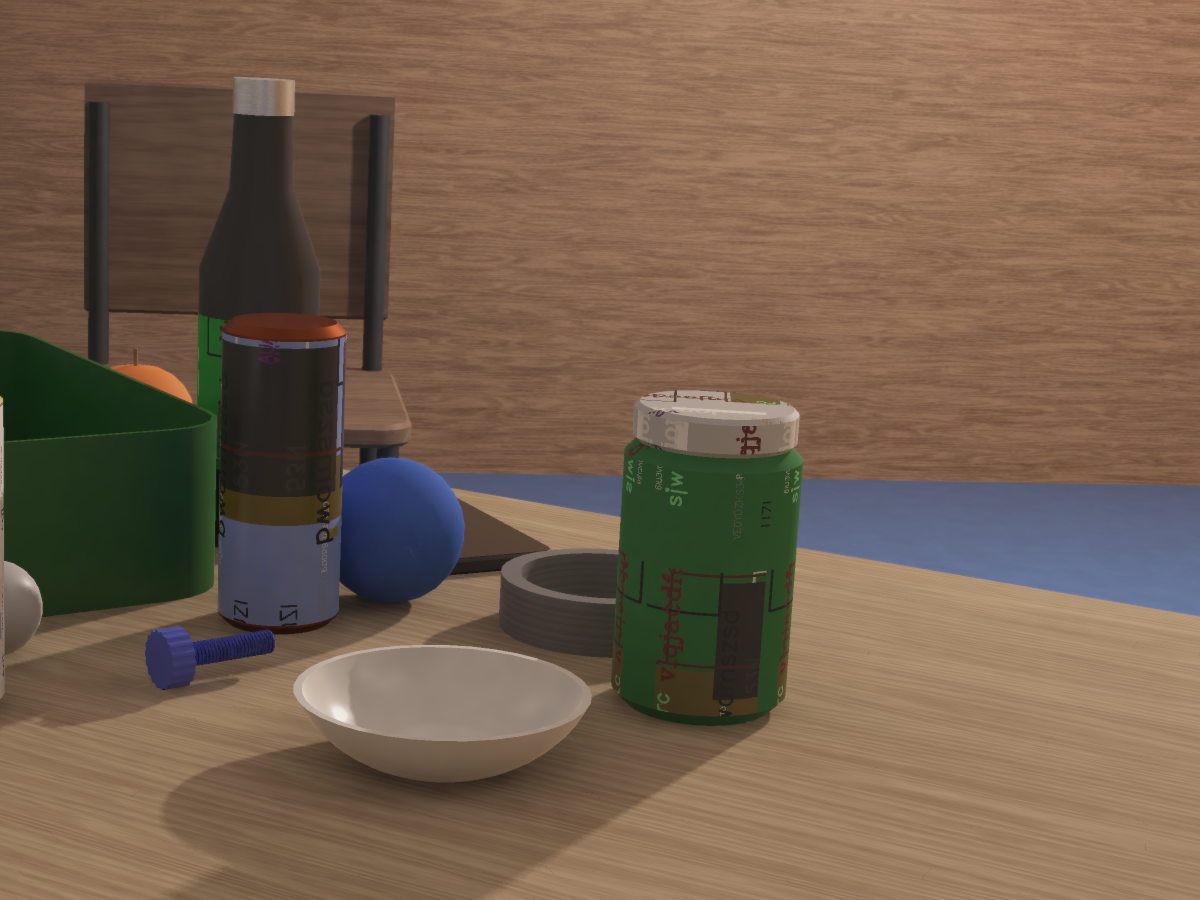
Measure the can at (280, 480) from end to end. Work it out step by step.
Physical size: about 13.8 cm
Opposite edges: (277, 633), (285, 313)
Size in pixels = sqrt((285 - 277)^2 + (633 - 313)^2) = 320 px
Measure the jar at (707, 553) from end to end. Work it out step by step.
Physical size: about 13.2 cm
Opposite edges: (698, 724), (717, 391)
Size in pixels = sqrt((717 - 698)^2 + (724 - 391)^2) = 334 px
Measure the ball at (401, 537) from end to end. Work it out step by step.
Physical size: about 6.5 cm
Opposite edges: (400, 602), (404, 459)
Size in pixels = sqrt((404 - 400)^2 + (602 - 459)^2) = 143 px
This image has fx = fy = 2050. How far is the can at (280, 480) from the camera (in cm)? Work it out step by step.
Depth = focal length * physical size / size in pixels = 2050 * 13.8 / 320 = 88.4 cm
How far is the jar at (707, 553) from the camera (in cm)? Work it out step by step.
Depth = focal length * physical size / size in pixels = 2050 * 13.2 / 334 = 81.0 cm
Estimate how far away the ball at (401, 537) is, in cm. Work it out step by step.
Depth = focal length * physical size / size in pixels = 2050 * 6.5 / 143 = 93.2 cm
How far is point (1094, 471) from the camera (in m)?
4.64
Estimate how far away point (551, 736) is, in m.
0.72
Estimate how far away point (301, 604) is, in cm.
88.4
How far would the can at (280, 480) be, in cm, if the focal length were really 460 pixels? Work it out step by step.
Depth = focal length * physical size / size in pixels = 460 * 13.8 / 320 = 19.8 cm
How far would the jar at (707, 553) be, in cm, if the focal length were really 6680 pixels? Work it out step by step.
Depth = focal length * physical size / size in pixels = 6680 * 13.2 / 334 = 264.0 cm
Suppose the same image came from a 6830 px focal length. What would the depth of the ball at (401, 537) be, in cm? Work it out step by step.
Depth = focal length * physical size / size in pixels = 6830 * 6.5 / 143 = 310.5 cm
